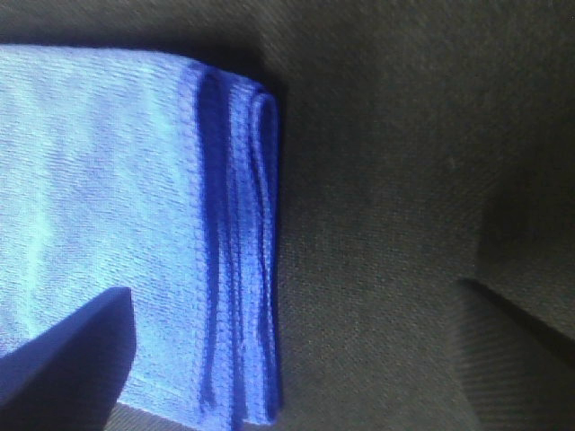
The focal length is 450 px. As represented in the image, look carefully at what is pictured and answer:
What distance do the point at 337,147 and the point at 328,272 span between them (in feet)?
0.152

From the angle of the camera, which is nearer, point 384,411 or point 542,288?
point 542,288

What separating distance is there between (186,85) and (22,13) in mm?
95

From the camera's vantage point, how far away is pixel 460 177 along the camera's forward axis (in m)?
0.137

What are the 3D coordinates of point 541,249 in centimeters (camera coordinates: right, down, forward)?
(7.5, 1.5, 13.5)

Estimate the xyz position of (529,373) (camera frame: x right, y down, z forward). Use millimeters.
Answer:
(45, 32, 84)

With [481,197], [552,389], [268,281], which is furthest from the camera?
[268,281]

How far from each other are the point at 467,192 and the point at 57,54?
141 mm

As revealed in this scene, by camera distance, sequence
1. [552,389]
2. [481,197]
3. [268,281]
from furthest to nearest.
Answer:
[268,281], [481,197], [552,389]

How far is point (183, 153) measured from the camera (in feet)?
0.472

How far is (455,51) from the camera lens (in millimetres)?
127

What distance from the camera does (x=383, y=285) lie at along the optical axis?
157 millimetres

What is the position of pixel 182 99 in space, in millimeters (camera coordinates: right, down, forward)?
(-32, -31, 137)

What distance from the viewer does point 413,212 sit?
0.145m

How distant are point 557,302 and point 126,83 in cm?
14.9

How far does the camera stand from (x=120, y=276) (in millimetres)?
173

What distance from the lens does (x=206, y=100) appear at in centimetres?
13.9

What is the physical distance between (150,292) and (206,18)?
10.0 cm

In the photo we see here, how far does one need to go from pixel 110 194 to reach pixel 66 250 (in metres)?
0.037

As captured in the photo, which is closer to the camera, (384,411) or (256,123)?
(256,123)

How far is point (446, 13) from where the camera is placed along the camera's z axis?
0.412 ft

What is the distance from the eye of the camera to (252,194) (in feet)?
0.500
